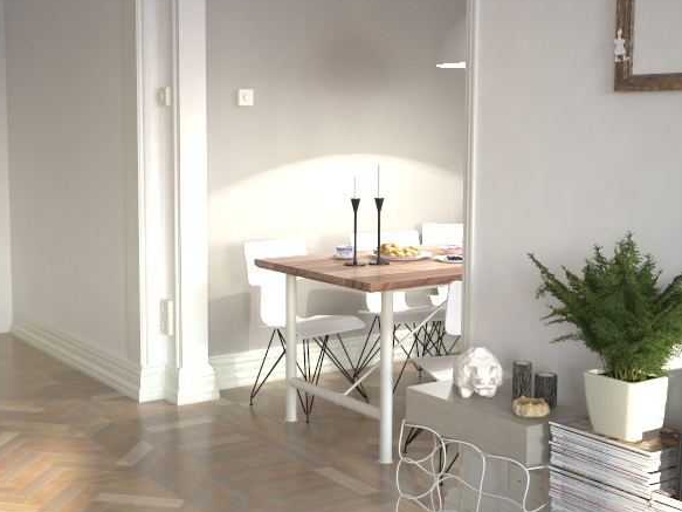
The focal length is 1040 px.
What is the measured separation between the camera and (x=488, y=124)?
3222 mm

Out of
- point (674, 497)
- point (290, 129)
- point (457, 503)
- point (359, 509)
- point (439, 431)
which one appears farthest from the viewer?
point (290, 129)

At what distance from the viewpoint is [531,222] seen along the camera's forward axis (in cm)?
311

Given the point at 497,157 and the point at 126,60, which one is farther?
the point at 126,60

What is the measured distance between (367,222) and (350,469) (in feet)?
6.44

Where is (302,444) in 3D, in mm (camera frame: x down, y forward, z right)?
(800, 4433, -166)

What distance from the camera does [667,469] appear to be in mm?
2560

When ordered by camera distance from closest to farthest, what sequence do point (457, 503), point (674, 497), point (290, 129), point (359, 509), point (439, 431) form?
point (674, 497)
point (439, 431)
point (457, 503)
point (359, 509)
point (290, 129)

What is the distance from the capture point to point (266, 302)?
5.08 meters

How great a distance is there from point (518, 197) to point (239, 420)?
2128mm

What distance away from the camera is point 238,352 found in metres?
5.40

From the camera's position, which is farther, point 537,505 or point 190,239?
point 190,239

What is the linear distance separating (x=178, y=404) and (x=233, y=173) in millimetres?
1190

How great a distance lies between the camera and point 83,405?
4.96m

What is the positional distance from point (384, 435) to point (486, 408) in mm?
1331

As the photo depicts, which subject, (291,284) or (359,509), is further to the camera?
(291,284)

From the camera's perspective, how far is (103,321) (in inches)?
214

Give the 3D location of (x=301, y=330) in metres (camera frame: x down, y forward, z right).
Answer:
(0.34, 4.77, -0.18)

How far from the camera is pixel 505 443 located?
283cm

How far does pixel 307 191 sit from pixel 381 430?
1.73 m

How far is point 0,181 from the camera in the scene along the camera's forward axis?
6.52 metres

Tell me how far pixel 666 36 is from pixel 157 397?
10.6ft

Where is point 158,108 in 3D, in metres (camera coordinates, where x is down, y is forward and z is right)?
(-0.72, 4.97, -0.89)
